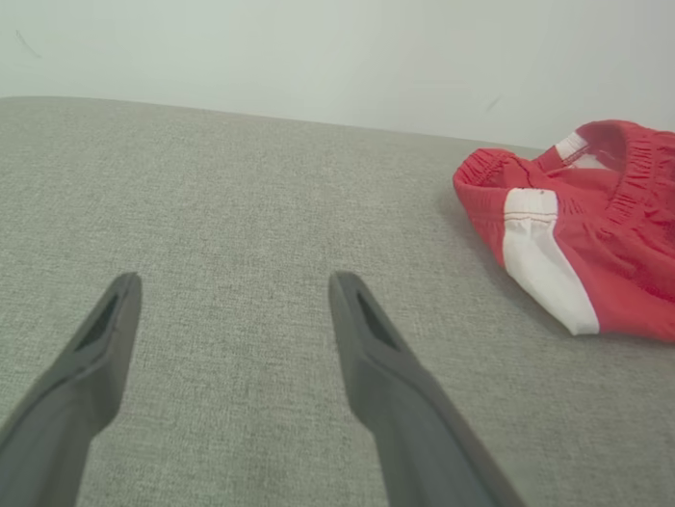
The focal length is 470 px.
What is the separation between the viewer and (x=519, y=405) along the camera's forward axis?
215mm

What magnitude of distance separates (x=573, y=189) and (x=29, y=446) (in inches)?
13.29

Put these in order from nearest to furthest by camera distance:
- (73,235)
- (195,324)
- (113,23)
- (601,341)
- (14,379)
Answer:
(14,379) → (195,324) → (73,235) → (601,341) → (113,23)

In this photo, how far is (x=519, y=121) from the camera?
25.72 inches

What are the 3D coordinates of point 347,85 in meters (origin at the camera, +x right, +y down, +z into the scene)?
(0.009, -0.205, 0.592)

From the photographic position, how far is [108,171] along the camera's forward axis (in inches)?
11.54

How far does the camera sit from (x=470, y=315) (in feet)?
0.816

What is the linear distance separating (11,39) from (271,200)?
455 mm

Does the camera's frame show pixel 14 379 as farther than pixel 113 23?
No

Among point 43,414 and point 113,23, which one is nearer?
point 43,414

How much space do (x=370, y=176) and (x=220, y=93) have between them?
311mm

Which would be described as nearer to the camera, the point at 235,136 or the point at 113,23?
the point at 235,136

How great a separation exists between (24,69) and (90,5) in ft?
0.390

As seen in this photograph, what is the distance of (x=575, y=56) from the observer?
620 millimetres

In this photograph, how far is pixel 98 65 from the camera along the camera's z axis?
525 millimetres

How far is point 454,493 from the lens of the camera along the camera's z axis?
0.065m

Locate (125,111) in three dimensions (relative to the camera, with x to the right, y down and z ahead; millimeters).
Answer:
(-191, -132, 400)

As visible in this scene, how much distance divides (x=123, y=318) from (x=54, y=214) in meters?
0.201

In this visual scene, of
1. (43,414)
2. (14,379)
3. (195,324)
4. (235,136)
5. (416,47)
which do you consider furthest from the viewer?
(416,47)

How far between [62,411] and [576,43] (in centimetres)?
68.4

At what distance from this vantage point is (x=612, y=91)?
0.649 m

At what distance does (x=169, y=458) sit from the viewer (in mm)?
160

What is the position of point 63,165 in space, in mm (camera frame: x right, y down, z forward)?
(-187, -62, 291)
